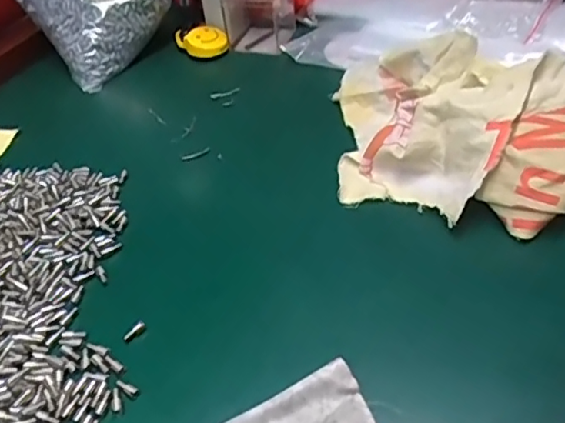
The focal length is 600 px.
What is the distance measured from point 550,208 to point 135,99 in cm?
41.1

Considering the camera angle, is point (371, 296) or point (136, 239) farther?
point (136, 239)

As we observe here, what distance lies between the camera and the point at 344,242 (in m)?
0.42

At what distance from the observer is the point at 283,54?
1.881 ft

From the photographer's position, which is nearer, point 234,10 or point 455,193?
point 455,193

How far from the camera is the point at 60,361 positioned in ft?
1.07

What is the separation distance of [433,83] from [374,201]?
0.10m

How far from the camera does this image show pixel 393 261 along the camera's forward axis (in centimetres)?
39.9

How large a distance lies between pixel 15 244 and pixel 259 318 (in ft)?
0.60

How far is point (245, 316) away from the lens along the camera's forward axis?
473mm

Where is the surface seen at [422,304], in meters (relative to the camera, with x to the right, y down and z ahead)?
(0.093, 0.061, 0.398)

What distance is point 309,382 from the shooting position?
0.973 feet

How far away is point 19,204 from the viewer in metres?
0.42

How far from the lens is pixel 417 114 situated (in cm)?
40.1

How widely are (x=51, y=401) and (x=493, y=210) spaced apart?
27.7 centimetres

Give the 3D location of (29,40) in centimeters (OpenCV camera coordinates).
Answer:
(-25.8, -17.4, 61.2)

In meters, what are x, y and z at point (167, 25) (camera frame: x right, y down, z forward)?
(-0.120, -0.193, 0.625)

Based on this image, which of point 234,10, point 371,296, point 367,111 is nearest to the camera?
point 371,296

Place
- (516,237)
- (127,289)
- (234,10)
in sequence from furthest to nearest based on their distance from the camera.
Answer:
(234,10), (127,289), (516,237)

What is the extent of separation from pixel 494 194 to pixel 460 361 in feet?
0.36

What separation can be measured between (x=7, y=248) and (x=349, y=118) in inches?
10.61

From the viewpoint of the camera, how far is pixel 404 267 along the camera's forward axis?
0.40 meters

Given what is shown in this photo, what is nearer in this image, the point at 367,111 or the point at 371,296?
the point at 371,296
